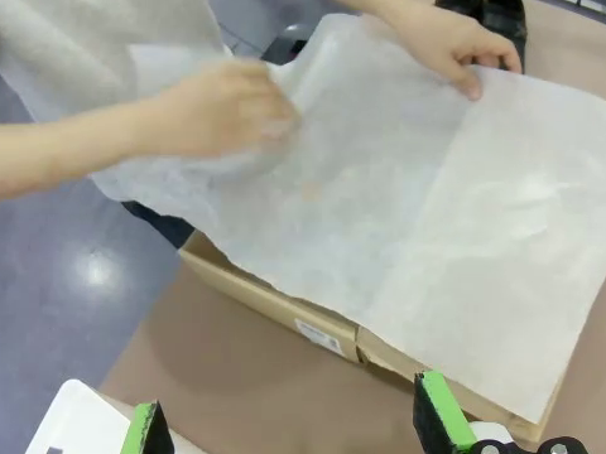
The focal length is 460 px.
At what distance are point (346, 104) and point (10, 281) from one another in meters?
2.101

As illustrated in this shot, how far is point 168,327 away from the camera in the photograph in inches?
22.28

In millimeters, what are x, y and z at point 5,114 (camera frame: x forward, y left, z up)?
(2624, 2025, 804)

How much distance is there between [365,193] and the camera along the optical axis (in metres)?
0.458

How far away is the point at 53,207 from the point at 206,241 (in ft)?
6.428

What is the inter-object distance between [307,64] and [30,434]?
1.841 metres

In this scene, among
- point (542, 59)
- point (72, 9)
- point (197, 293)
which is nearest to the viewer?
point (72, 9)

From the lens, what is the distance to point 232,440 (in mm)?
482

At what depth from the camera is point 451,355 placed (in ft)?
1.211

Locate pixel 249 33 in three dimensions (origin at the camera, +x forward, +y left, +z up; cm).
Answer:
(225.7, 27.3, 102.1)

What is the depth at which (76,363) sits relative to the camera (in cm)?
165.6

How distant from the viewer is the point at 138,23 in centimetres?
48.8

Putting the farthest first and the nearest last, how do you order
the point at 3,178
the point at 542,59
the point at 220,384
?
the point at 542,59, the point at 220,384, the point at 3,178

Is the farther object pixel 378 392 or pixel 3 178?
pixel 378 392

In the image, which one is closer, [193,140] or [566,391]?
[193,140]

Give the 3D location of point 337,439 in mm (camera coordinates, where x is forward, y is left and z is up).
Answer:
(462, -40, -231)

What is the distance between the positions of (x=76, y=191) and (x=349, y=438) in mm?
2071

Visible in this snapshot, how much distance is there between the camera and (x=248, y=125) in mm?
381

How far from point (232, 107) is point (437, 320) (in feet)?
0.831

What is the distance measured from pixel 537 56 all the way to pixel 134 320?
1618 millimetres

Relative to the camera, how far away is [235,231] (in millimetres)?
471

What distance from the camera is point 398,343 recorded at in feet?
1.271

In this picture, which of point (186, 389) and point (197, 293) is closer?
point (186, 389)
